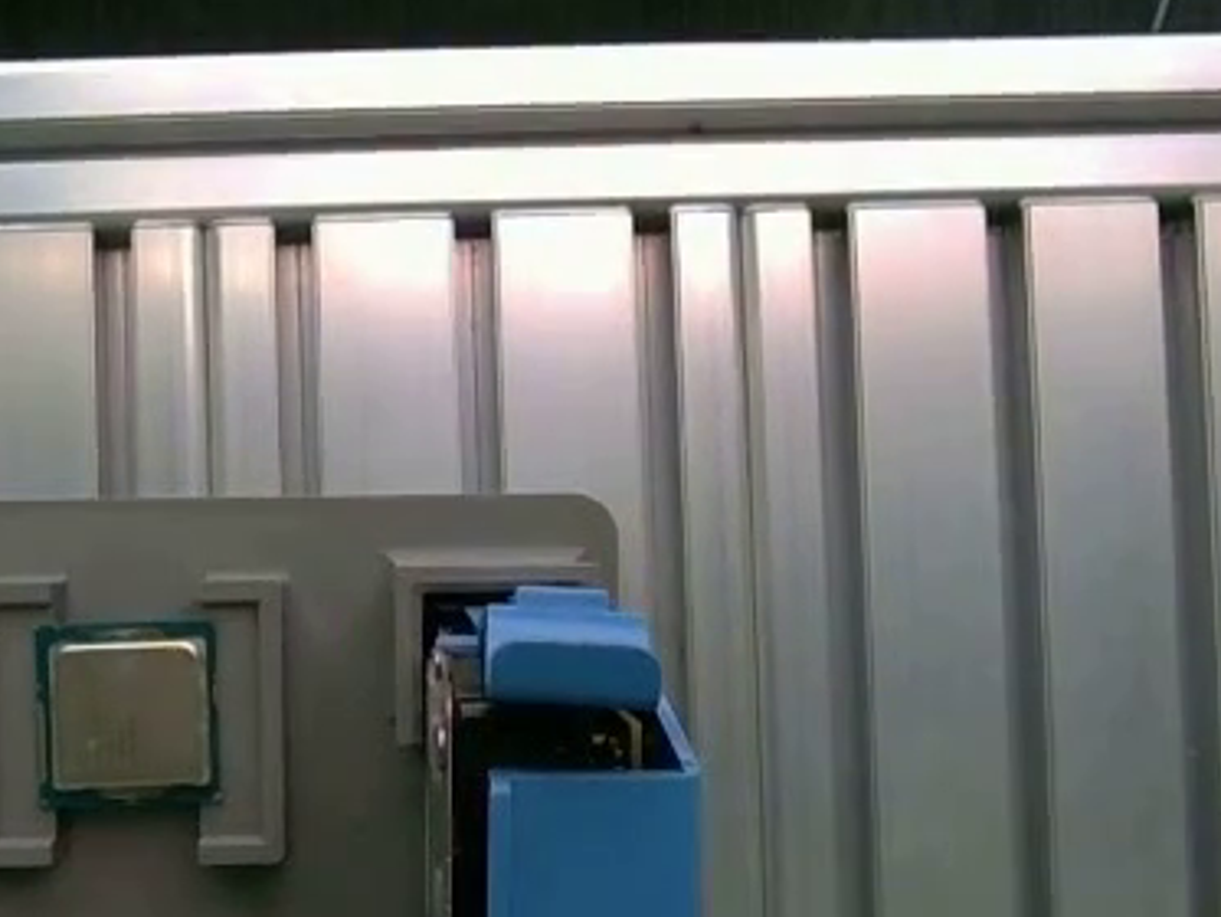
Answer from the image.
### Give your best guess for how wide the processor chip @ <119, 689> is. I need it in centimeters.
Around 3.4 centimeters across.

